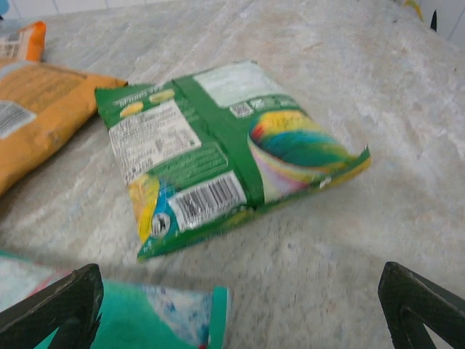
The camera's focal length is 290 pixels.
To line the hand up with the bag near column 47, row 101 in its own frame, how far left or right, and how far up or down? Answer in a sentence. The sideways and vertical offset from the gripper's axis to the bag near column 47, row 101 is 13.9 centimeters left and 3.2 centimeters up.
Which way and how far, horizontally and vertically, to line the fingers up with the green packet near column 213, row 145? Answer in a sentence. Before approaching the green packet near column 213, row 145, the arm must first move 1.5 centimeters left and 1.9 centimeters up.
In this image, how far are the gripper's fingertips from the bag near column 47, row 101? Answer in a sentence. The distance from the fingertips to the bag near column 47, row 101 is 19.5 centimeters.
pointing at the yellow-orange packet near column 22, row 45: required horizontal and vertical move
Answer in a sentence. The sideways and vertical offset from the gripper's axis to the yellow-orange packet near column 22, row 45 is 23.3 centimeters left and 6.6 centimeters up.
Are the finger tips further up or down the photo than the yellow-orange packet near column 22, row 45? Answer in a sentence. The finger tips are further down in the photo.
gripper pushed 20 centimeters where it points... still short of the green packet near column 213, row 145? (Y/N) N
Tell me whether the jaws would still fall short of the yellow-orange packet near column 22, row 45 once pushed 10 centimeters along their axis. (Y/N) Y
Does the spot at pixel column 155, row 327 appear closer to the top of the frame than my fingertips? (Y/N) N.
